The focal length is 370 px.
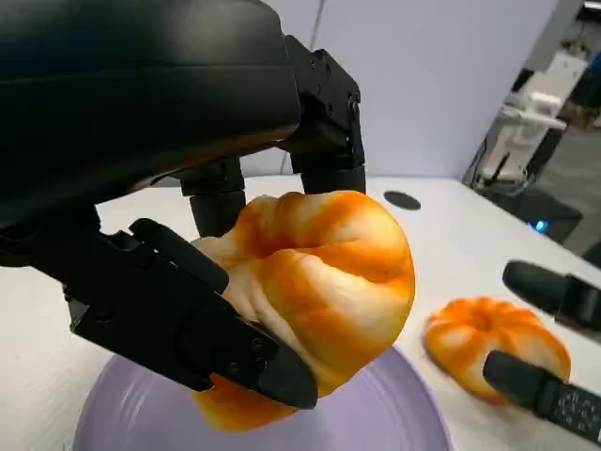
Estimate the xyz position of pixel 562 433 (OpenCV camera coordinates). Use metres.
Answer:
(0.189, 0.153, 0.269)

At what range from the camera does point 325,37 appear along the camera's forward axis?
0.47 metres

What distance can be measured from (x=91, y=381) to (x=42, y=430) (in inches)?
1.34

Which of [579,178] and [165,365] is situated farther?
[579,178]

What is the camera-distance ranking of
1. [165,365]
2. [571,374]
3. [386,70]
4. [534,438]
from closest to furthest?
1. [165,365]
2. [534,438]
3. [571,374]
4. [386,70]

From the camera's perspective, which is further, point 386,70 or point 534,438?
point 386,70

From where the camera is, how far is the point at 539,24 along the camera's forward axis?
0.59 metres

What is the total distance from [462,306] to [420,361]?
73 millimetres

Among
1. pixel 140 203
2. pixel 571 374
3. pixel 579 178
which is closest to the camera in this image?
pixel 571 374

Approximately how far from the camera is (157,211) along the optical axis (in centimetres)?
40.3

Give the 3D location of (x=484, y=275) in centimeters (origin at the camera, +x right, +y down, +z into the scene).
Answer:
(21.2, 5.8, 43.8)

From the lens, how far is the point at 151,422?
21.1 centimetres

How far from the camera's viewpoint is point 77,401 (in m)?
0.21

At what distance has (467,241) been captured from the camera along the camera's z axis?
50.6cm

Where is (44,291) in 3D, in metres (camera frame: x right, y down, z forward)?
(-0.198, 0.049, 0.278)

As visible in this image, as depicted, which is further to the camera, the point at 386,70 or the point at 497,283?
the point at 386,70

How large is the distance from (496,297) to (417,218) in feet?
0.54

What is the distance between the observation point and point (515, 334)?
0.926ft

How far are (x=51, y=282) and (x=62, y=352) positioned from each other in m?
0.07

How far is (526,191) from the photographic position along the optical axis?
56.79 inches

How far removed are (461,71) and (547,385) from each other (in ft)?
1.68

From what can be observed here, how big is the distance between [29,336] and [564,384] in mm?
341

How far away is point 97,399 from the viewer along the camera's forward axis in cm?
19.5
